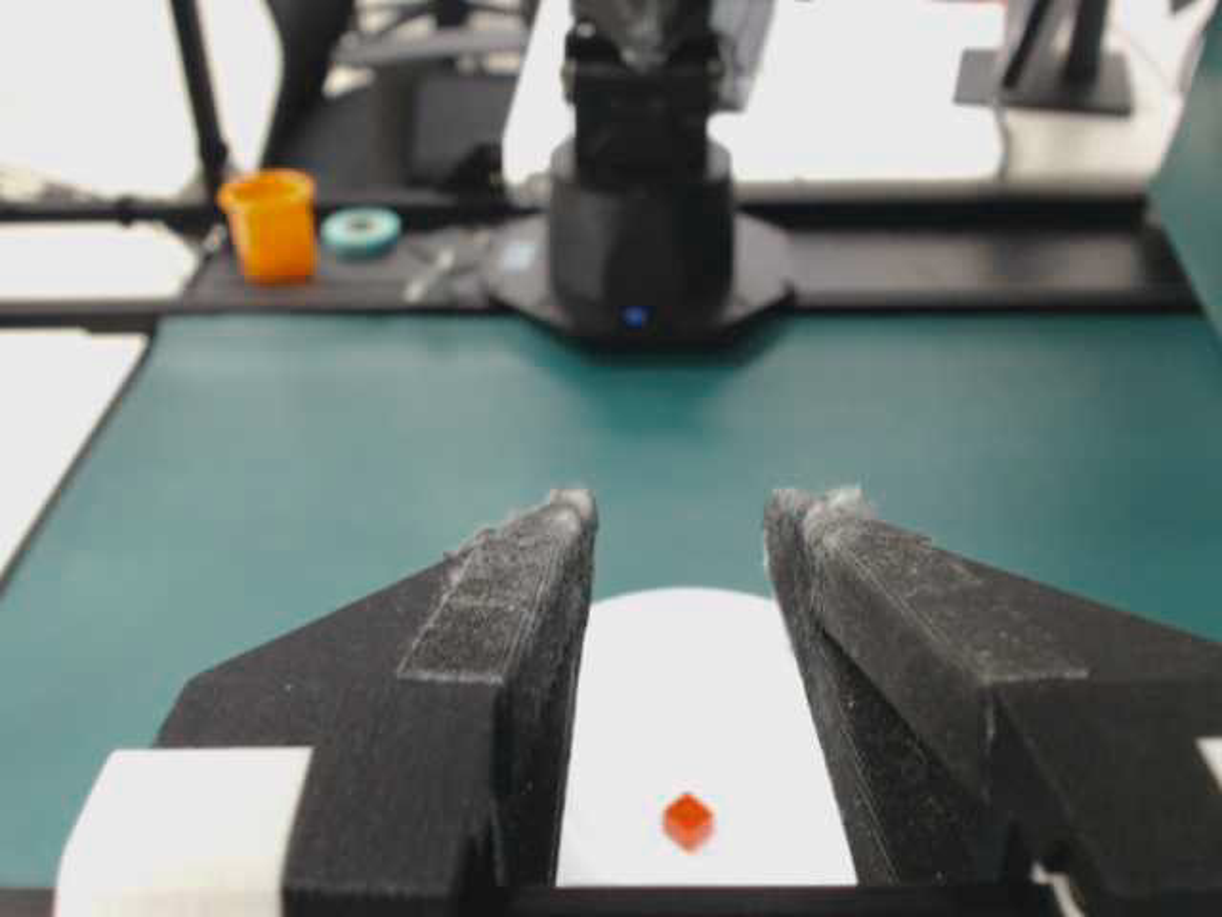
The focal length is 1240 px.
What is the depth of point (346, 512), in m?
0.602
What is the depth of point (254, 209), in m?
0.730
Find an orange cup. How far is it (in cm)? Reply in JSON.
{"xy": [268, 226], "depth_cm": 73.9}
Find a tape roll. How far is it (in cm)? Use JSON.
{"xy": [359, 232], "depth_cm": 79.6}
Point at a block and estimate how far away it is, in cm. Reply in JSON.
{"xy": [688, 822], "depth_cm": 42.8}
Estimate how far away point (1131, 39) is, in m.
1.277
